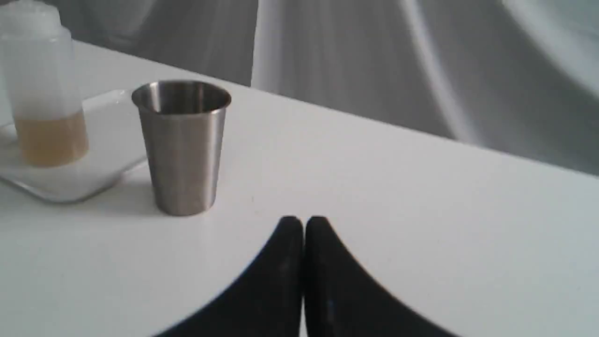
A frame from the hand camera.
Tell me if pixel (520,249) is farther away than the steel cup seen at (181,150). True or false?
True.
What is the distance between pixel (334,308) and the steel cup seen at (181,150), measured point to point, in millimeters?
About 330 mm, straight-line.
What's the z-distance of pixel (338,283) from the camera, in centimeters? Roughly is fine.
Estimated at 8 cm.
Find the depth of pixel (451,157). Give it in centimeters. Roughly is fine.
Roughly 64 cm.
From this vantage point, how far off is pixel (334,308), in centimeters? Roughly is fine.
About 7 cm.
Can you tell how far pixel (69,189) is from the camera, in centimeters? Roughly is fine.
Depth: 44 cm.
